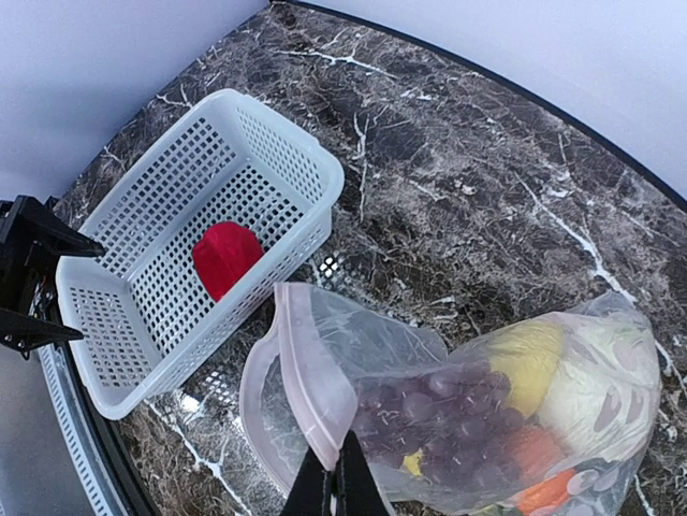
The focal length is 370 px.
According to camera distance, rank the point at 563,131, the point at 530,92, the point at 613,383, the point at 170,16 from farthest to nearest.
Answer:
the point at 170,16, the point at 530,92, the point at 563,131, the point at 613,383

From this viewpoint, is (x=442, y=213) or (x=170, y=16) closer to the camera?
(x=442, y=213)

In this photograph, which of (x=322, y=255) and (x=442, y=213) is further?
(x=322, y=255)

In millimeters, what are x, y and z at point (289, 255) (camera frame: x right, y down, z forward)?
(-41, -3, 344)

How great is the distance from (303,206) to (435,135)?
185 mm

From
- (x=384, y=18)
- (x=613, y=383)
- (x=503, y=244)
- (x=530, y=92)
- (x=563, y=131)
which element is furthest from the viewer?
(x=384, y=18)

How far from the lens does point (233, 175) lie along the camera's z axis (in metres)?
0.492

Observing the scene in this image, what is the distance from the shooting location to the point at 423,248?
0.378m

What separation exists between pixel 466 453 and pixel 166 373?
0.256 m

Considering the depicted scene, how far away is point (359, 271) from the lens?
389mm

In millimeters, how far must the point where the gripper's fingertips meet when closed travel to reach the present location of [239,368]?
320

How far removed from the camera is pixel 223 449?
356mm

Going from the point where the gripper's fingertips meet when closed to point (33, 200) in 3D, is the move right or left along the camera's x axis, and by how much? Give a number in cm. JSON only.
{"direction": "left", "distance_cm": 23.7}

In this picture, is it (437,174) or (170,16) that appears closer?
(437,174)

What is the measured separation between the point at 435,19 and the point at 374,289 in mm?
418

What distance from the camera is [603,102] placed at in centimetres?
33.3

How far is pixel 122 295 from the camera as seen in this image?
1.535 ft

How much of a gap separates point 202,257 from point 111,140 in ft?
1.723

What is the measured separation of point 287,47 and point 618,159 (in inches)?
22.27

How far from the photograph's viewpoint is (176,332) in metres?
0.423

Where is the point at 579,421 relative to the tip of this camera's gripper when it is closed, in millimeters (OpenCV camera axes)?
(184, 70, 121)

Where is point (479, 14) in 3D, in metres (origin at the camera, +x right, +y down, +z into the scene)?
(0.195, -0.327, 0.392)

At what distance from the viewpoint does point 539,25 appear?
1.089ft

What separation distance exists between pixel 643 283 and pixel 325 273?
0.349 metres

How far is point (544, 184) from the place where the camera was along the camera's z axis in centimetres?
36.1

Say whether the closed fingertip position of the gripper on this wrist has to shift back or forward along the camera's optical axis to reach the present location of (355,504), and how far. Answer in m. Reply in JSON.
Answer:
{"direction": "back", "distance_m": 0.032}

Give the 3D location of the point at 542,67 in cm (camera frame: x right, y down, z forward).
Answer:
(26.7, -24.5, 37.4)
